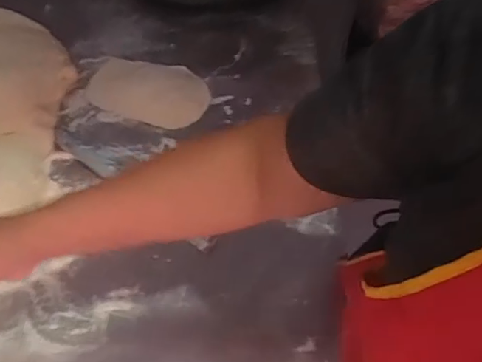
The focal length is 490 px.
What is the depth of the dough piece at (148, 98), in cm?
78.2
